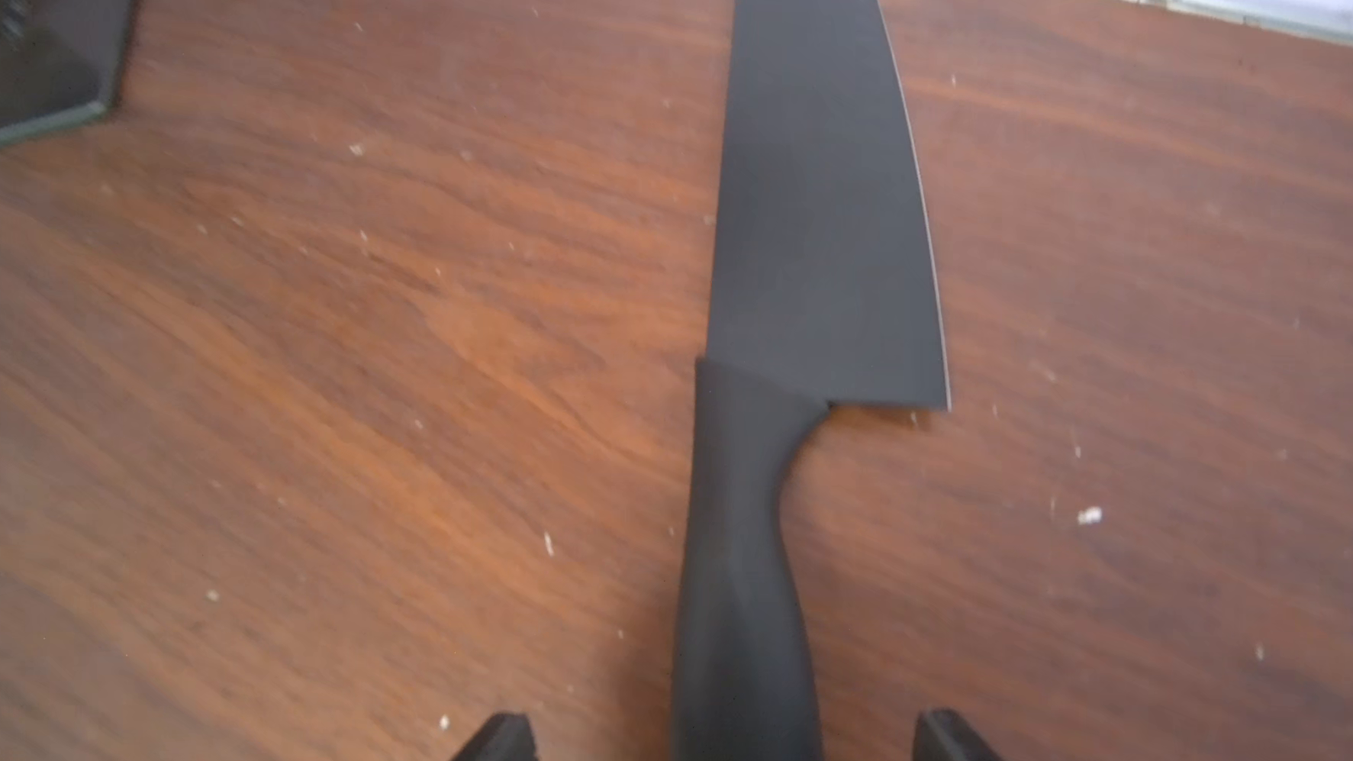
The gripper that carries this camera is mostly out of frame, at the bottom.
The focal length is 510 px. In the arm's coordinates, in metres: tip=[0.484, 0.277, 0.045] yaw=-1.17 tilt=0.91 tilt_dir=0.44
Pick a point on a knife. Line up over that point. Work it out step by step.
Knife: pixel (824, 291)
Where the gripper would land: (702, 722)
Error right in the image ~ 0.037 m
Error up in the image ~ 0.107 m
Image right, in the arm's axes = (cos(yaw), sin(yaw)) = (cos(-1.17), sin(-1.17)) = (0.390, -0.921)
Image up, in the arm's axes = (-sin(yaw), cos(yaw)) = (0.921, 0.390)
Move = error right * image right + error up * image up = 0.037 * (0.390, -0.921) + 0.107 * (0.921, 0.390) = (0.113, 0.008) m
Target = tip + move = (0.484, 0.277) + (0.113, 0.008) = (0.597, 0.285) m
Distance to move = sqrt(0.113**2 + 0.008**2) = 0.113 m
Lined up already (within 0.02 m)? 0.113 >= 0.02, so no
